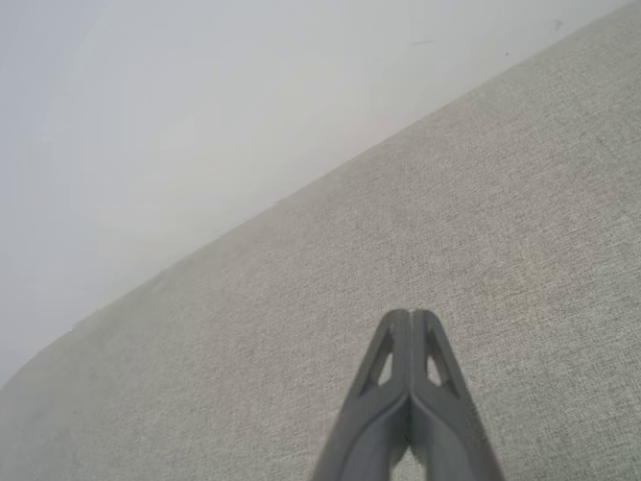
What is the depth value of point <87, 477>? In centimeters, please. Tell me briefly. Close to 34.3 centimeters.
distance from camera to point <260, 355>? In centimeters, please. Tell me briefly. Looks like 29.3 centimeters.
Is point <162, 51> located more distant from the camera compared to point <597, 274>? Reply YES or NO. YES
